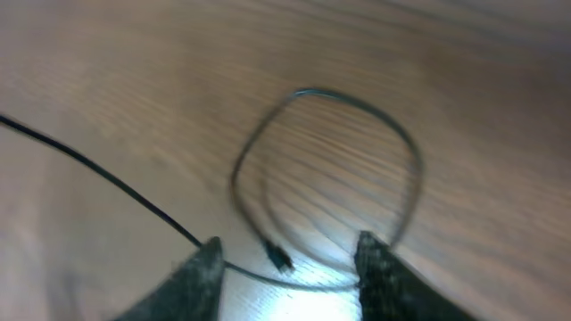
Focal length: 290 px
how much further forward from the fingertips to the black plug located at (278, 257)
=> 133 mm
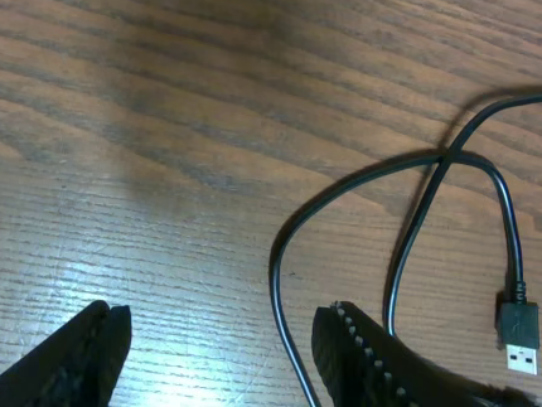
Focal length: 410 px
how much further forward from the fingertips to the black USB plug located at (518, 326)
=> 78 mm
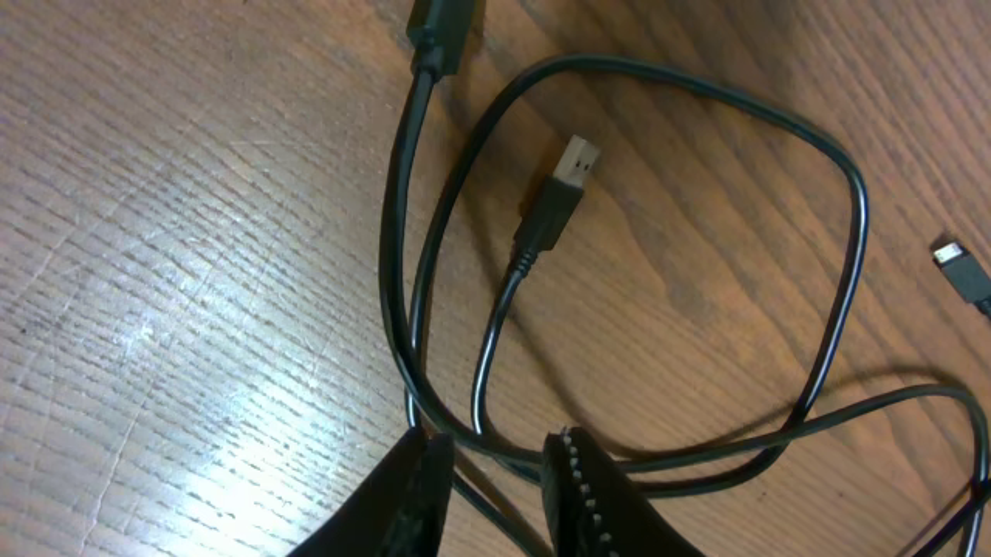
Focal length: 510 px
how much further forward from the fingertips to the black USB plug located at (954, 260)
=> 100 mm
